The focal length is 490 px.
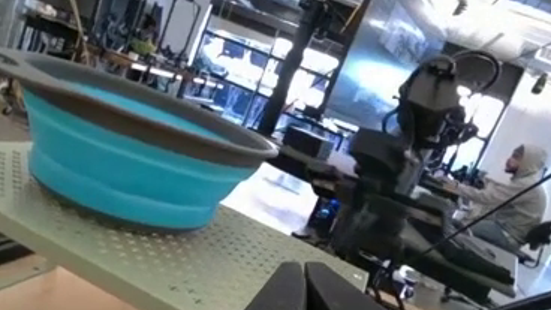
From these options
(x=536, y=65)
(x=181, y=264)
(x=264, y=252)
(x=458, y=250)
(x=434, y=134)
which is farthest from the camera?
(x=536, y=65)

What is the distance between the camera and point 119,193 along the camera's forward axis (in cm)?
29.7

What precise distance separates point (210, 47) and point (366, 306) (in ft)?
16.48

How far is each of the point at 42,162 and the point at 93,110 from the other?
65 mm

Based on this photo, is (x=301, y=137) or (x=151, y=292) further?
(x=301, y=137)

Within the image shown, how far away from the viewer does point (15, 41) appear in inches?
182.44

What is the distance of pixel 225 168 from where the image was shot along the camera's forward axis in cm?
31.4

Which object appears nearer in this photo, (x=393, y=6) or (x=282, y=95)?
(x=393, y=6)

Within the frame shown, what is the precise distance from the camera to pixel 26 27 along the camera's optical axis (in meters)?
4.54

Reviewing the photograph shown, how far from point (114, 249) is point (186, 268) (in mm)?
45

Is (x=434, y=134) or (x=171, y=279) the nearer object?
(x=171, y=279)

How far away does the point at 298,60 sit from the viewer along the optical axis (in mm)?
1421

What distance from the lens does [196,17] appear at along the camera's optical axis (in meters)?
4.95

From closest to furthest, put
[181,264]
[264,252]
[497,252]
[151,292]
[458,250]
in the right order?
1. [151,292]
2. [181,264]
3. [264,252]
4. [458,250]
5. [497,252]

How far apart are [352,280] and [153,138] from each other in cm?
21.4

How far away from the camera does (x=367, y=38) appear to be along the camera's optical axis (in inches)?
49.87

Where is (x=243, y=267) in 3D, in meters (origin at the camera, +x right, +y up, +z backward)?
(-0.022, -0.078, -0.331)

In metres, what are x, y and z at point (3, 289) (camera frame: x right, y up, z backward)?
(-0.266, -0.131, -0.452)

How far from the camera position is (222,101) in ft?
15.95

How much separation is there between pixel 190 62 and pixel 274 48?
0.85m

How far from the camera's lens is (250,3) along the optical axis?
5021 millimetres

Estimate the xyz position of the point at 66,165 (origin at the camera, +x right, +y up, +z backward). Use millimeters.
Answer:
(-129, -7, -293)

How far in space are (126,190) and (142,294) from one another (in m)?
0.07
